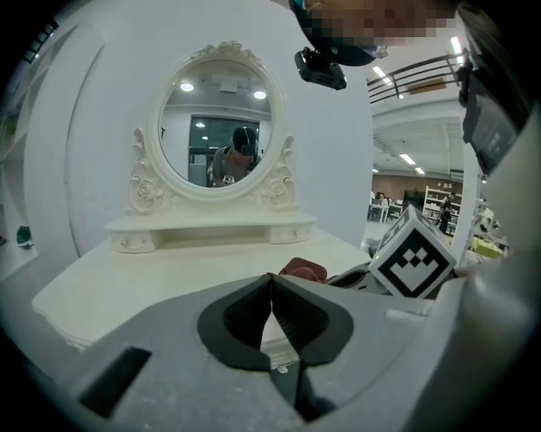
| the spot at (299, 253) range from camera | 38.0 cm |
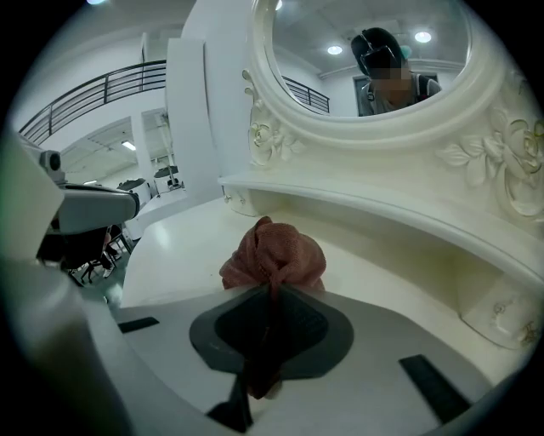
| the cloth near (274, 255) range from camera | 10.7 cm |
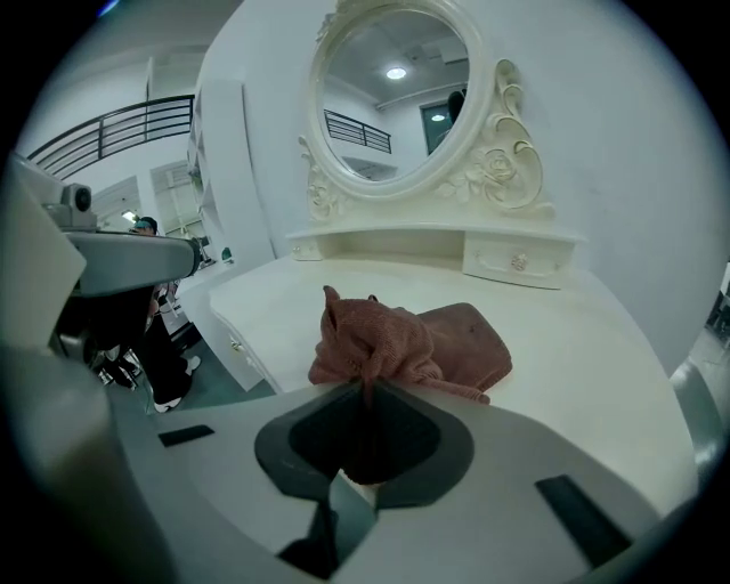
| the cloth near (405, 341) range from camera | 11.1 cm |
